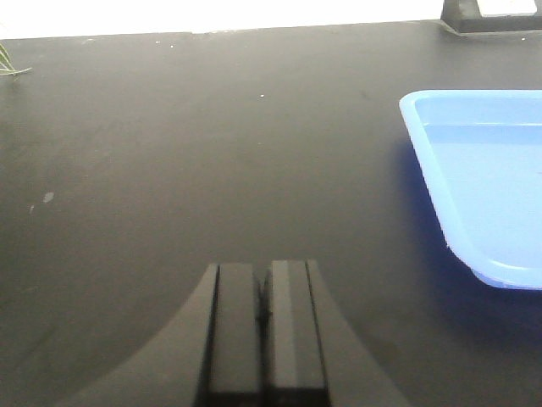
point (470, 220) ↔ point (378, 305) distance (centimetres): 11.4
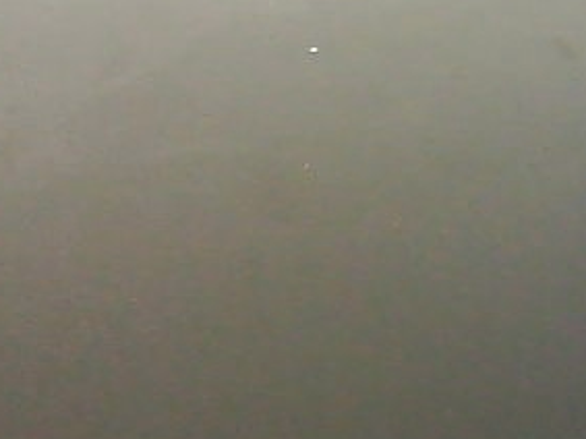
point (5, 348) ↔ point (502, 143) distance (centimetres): 22.1
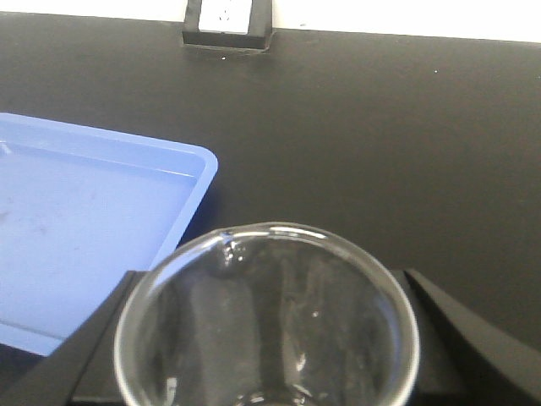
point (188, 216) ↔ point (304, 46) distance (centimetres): 44.9
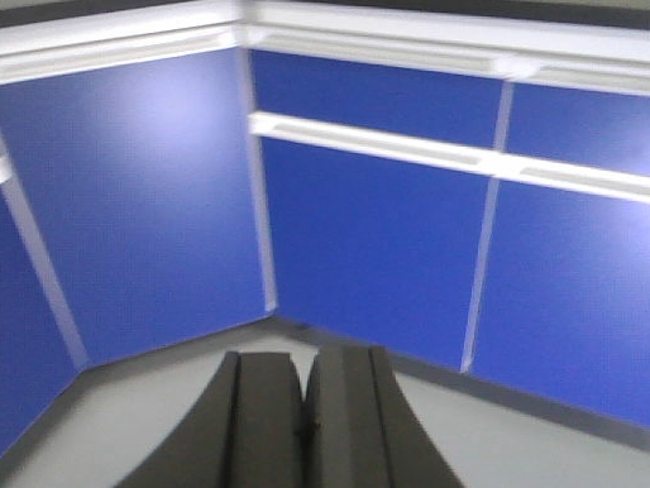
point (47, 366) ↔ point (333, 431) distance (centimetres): 113.1
